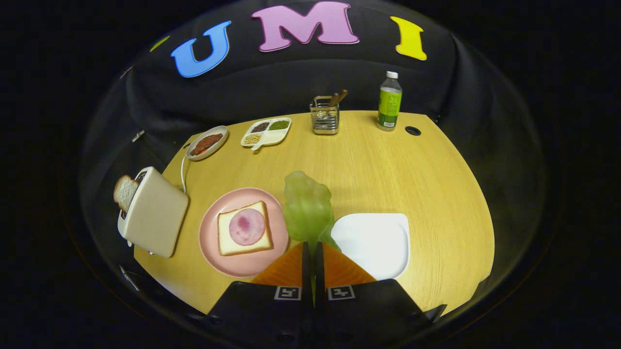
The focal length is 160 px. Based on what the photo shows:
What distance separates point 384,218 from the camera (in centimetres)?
25.2

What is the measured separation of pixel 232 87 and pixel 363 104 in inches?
22.10

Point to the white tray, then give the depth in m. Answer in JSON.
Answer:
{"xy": [373, 243], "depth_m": 0.225}

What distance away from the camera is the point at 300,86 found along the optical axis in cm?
51.4

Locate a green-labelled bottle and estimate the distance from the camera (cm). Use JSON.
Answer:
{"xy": [389, 103], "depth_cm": 34.8}

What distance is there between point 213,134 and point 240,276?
25.27 inches

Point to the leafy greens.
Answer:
(306,206)

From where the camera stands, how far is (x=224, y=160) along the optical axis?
0.454 meters

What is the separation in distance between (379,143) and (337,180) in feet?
0.607

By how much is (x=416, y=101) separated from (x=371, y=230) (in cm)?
72.1

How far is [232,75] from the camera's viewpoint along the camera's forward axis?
43.6cm

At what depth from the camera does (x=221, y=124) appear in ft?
2.160

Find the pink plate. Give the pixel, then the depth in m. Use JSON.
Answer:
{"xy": [211, 243], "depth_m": 0.247}

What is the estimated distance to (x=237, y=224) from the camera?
0.852ft

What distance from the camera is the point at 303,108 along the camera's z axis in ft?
1.985

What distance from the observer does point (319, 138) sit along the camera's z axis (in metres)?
0.451

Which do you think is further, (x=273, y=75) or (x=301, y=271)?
(x=273, y=75)

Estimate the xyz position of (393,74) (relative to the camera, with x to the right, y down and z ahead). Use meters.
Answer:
(0.200, -0.314, 0.279)

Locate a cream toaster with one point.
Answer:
(154, 213)

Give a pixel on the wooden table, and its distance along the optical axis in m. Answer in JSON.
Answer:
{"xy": [388, 169], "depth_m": 0.333}

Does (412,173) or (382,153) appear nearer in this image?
(412,173)

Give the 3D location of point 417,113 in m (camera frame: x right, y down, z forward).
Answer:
(0.515, -0.393, 0.611)

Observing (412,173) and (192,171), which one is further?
(192,171)
